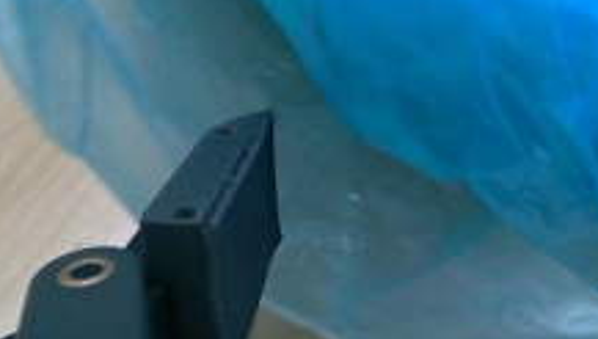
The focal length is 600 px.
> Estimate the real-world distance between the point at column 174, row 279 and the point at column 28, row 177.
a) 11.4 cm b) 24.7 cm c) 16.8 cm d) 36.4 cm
b)
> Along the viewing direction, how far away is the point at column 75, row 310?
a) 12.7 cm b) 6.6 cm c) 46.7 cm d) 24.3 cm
b)
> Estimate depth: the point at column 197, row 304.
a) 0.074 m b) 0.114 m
a)
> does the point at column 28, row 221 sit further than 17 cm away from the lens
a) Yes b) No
a)
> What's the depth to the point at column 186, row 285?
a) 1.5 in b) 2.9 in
b)
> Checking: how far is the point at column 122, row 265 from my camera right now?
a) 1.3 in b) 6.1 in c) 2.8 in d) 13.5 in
c)
